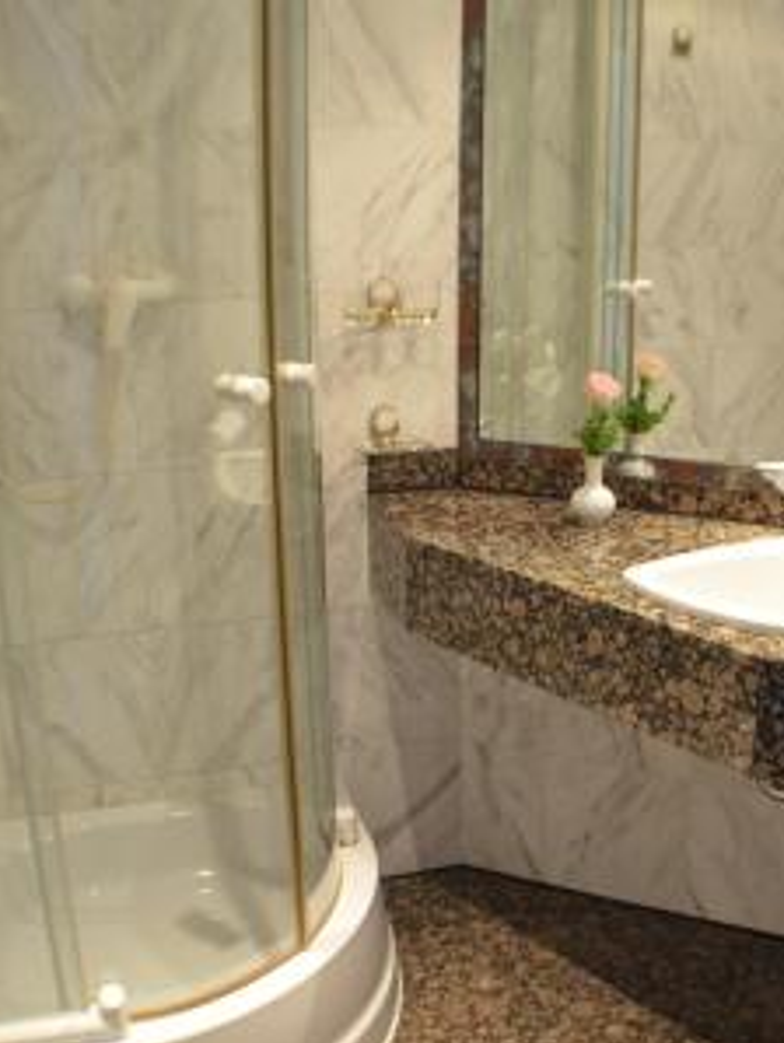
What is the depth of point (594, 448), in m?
2.35
